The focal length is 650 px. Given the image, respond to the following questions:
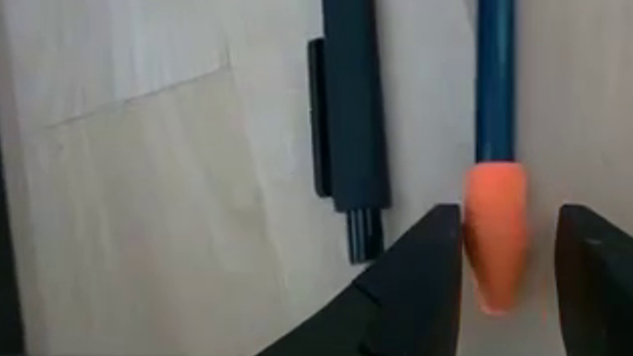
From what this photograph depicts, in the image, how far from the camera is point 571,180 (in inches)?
4.20

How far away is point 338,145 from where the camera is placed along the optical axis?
118mm

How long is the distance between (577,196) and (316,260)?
48 millimetres

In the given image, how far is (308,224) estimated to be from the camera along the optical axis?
0.123 meters

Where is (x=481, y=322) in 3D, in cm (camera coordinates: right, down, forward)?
(2.8, 2.5, 11.0)

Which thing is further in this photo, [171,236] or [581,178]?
[171,236]

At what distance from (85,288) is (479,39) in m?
0.089

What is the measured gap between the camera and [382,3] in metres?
0.123

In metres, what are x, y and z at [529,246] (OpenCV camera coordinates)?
(0.036, 0.012, 0.108)

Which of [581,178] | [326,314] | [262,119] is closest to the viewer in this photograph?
[326,314]

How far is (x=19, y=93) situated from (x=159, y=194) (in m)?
0.040

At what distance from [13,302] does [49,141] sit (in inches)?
1.25

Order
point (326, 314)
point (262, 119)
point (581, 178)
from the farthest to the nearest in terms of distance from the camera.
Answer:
point (262, 119) → point (581, 178) → point (326, 314)

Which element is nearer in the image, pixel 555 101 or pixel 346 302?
pixel 346 302

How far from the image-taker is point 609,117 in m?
0.105

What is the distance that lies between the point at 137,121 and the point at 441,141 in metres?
0.061

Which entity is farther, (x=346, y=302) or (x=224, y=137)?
(x=224, y=137)

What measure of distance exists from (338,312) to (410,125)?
0.055 meters

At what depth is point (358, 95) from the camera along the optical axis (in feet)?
0.388

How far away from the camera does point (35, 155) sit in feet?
0.478

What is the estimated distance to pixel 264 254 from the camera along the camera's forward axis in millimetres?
126

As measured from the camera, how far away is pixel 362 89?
4.66 inches

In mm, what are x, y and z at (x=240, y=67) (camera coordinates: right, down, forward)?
(-14, -22, 132)
